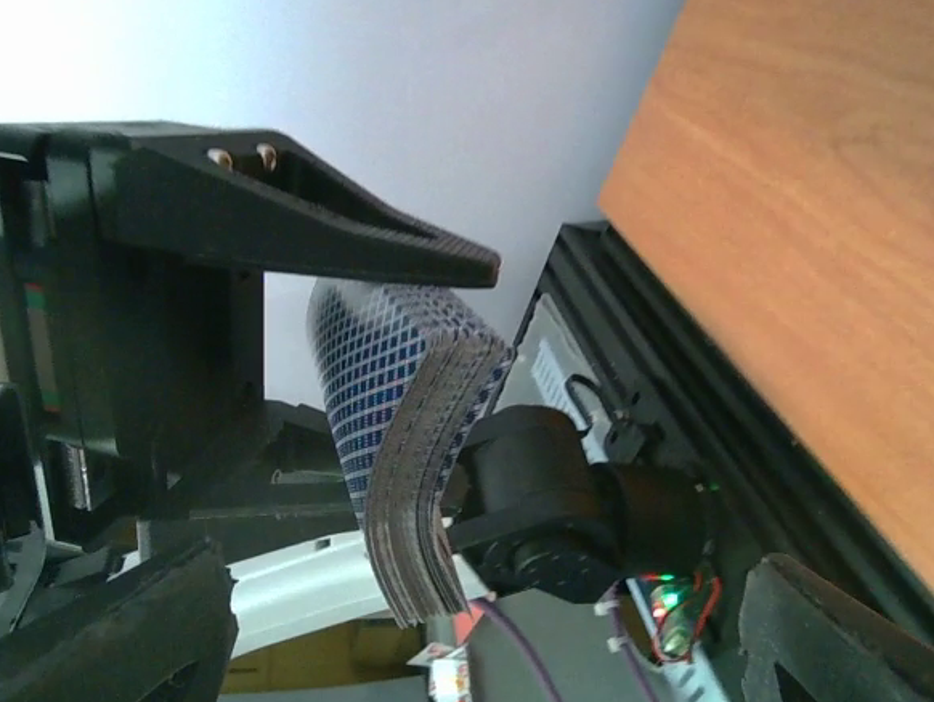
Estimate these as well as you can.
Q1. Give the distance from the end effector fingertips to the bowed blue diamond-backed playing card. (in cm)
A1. 3.7cm

